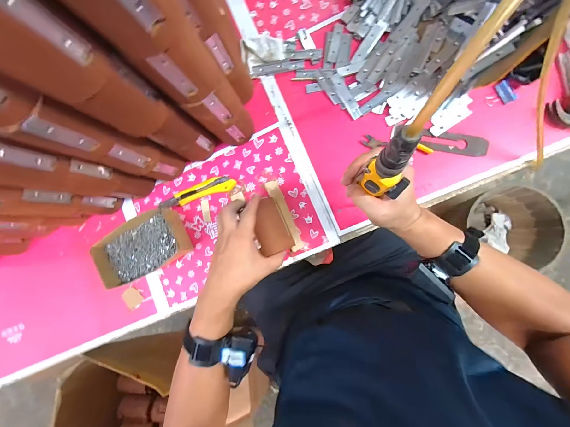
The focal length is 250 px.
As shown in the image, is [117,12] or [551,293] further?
[551,293]

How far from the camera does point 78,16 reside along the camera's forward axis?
198 millimetres

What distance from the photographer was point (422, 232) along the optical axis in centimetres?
33.9

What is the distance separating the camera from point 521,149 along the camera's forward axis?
0.45m

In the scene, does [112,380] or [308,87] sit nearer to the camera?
[308,87]

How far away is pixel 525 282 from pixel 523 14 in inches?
17.18

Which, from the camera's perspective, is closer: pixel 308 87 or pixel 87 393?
pixel 308 87

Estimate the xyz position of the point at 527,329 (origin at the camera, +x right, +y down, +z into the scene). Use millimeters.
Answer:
(292, 140, 296)

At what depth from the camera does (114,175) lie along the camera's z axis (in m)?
0.44

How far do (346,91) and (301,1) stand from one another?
0.23 metres

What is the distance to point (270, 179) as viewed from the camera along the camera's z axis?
0.52 metres

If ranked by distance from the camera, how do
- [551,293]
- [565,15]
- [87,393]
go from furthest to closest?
[87,393] > [551,293] > [565,15]

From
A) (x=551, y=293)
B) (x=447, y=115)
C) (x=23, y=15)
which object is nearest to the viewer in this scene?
(x=23, y=15)

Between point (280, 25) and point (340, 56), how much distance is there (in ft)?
0.48

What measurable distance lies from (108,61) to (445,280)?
0.47 m

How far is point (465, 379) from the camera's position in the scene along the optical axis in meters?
0.22

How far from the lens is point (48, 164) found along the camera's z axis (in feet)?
1.08

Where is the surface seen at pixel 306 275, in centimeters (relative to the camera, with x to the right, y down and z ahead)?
(5.0, 14.2, 55.9)

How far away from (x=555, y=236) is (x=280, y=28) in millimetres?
1023

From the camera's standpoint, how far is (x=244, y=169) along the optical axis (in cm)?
52.7

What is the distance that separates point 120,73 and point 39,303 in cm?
95.5

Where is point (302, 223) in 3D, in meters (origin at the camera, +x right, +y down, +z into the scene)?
(0.035, 0.020, 0.501)

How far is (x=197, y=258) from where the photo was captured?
52.9 cm
